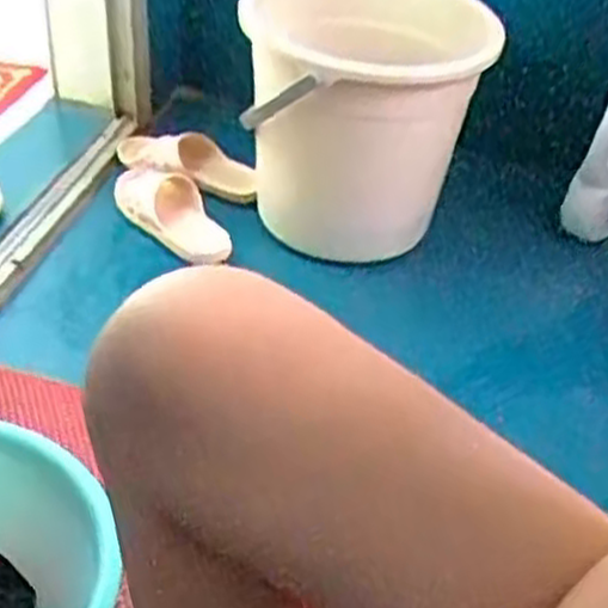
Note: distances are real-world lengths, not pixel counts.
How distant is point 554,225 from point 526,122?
0.486ft

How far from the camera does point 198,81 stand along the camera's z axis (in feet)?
4.687

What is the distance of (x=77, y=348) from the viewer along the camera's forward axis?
119.3 centimetres

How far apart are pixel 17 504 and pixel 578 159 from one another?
0.866 metres

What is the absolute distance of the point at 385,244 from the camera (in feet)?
4.062

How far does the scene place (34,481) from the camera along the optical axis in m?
0.767

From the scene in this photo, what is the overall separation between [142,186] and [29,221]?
16.2 cm

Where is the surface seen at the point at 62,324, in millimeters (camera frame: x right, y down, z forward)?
(-311, 28, 1180)

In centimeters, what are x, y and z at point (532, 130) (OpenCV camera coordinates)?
(29.0, -21.6, 123.1)

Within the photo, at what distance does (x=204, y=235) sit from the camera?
1.271m

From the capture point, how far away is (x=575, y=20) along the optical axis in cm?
117.5

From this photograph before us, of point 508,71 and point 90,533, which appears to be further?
point 508,71

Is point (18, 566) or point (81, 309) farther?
point (81, 309)

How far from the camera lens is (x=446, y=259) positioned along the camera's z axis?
1273 mm

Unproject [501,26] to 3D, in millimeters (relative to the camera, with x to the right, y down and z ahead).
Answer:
(231, -322, 1155)

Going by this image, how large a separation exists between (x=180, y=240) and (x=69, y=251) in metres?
0.146

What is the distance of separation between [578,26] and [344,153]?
13.76 inches

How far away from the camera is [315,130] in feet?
3.391

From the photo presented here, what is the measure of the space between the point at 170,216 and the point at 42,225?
16.3 centimetres

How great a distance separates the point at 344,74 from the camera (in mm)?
1030
